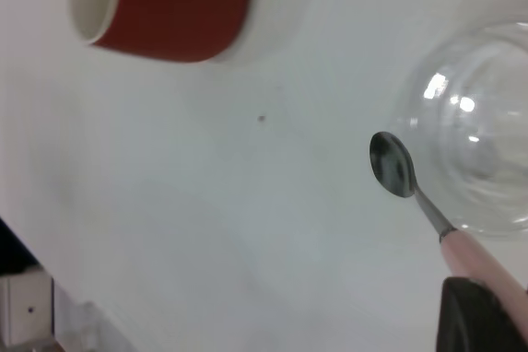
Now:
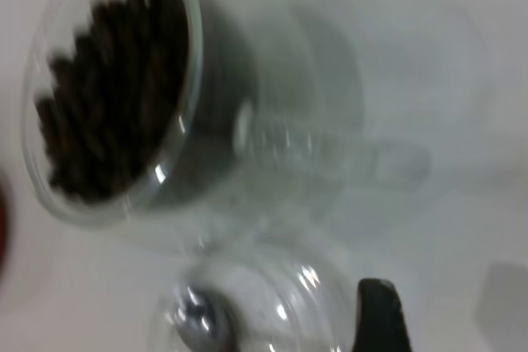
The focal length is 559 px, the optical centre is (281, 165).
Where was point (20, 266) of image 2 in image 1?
[261, 25]
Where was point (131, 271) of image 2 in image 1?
[383, 23]
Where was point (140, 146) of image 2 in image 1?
out of view
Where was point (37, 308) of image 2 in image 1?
[281, 63]
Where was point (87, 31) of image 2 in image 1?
out of view
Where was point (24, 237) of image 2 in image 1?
out of view
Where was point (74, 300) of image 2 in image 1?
[320, 54]
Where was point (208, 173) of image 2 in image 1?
out of view
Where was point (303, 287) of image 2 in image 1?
out of view
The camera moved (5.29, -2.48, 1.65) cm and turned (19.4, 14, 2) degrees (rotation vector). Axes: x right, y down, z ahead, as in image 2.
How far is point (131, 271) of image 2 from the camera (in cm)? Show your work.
In image 1: (383, 23)
Lens distortion: small
With the camera's turn undone = (383, 23) rotated by (-19.4, -14, -2) degrees = (242, 216)
Disparity in x = 242 - 131 = 111 px
Pixels from centre = 242 - 281 = -39 px
Depth = (focal length · move right - pixels from centre · move ahead) / disparity = (559 · 5.29 - (-39) · 1.65) / 111 = (2957.11 - (-64.35)) / 111 = 3021.46 / 111 = 27.2 cm
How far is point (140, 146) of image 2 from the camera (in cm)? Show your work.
In image 1: out of view, so can't triangulate
Estimated depth ≈ 18.3 cm
